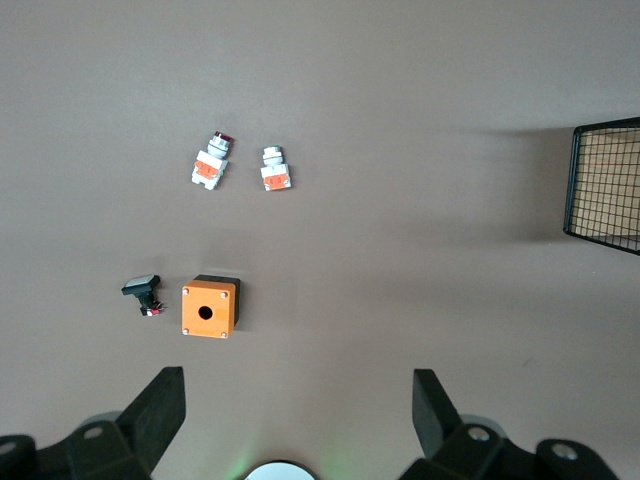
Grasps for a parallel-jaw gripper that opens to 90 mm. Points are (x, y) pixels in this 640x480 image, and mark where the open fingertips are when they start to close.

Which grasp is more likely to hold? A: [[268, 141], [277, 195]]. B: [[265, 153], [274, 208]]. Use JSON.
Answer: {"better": "A", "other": "finger_hits_object"}

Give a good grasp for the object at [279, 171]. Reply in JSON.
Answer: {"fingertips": [[257, 171], [295, 165]]}

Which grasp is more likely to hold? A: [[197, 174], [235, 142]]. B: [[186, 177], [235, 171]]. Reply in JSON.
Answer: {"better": "B", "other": "finger_hits_object"}

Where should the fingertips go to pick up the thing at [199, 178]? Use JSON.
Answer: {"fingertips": [[197, 151], [232, 169]]}

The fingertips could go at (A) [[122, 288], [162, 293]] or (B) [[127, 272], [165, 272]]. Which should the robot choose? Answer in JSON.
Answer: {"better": "A", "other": "slips"}

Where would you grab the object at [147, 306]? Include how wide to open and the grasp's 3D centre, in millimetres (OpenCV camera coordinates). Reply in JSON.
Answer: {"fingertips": [[117, 290], [169, 290]], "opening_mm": 88, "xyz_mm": [-296, 76, 633]}

